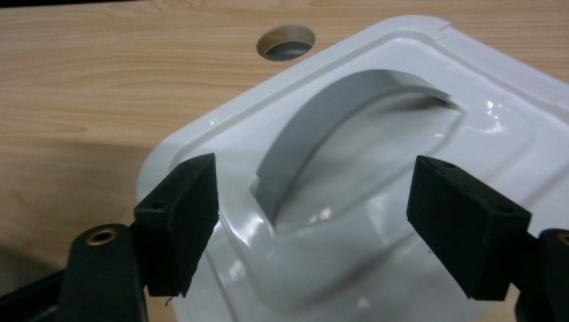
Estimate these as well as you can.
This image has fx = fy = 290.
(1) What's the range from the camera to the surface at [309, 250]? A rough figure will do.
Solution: Maybe 15 cm.
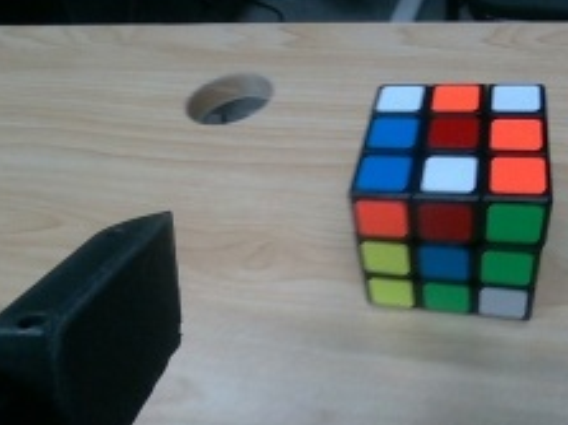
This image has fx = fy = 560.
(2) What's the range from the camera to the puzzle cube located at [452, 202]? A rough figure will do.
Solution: Maybe 15 cm.
